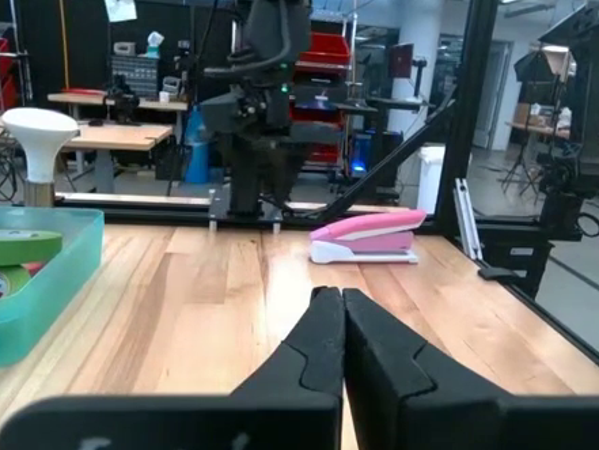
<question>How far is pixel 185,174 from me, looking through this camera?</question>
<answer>3.32 m</answer>
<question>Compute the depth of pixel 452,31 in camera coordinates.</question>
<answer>4.05 m</answer>
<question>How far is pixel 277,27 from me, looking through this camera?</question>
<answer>0.44 m</answer>
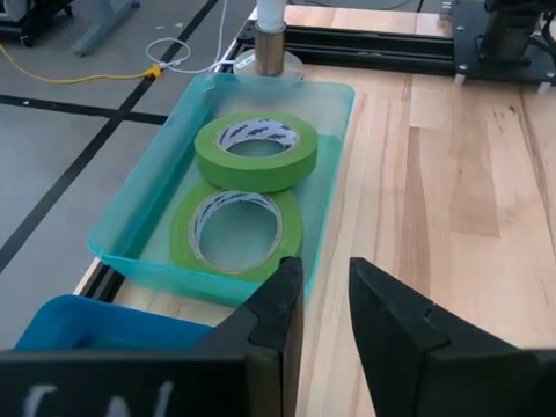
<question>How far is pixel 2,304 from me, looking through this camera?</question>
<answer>1.27 m</answer>
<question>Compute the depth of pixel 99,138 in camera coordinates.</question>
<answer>1.77 m</answer>
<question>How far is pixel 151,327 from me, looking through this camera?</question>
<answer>0.27 m</answer>
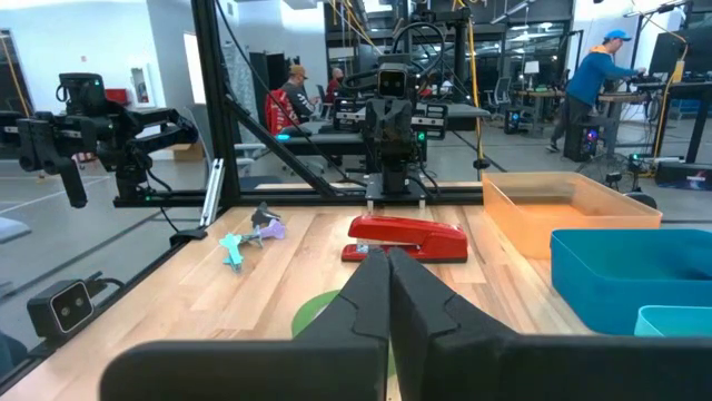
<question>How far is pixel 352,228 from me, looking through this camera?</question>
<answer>0.52 m</answer>
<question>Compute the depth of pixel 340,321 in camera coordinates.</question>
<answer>0.06 m</answer>
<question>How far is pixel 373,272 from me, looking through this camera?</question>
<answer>0.09 m</answer>
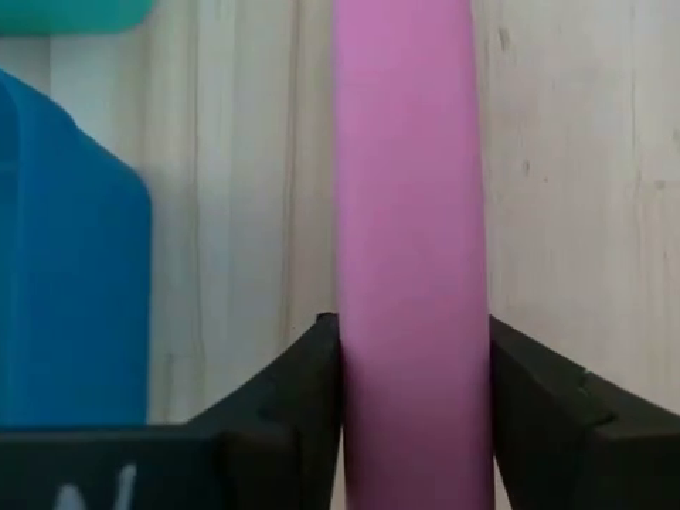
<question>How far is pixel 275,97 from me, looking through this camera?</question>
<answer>0.17 m</answer>
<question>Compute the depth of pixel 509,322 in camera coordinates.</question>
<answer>0.15 m</answer>
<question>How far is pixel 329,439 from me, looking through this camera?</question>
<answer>0.08 m</answer>
